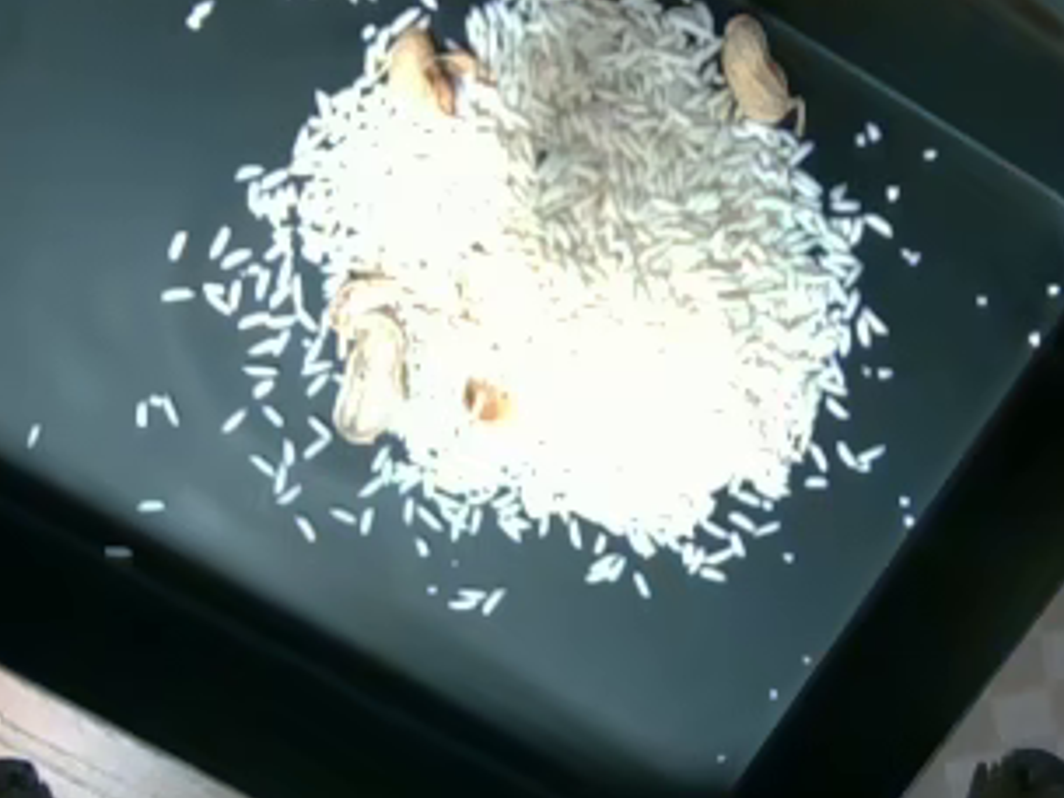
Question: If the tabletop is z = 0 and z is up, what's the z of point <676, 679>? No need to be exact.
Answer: 0 inches

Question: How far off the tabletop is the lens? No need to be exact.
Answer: 9 inches

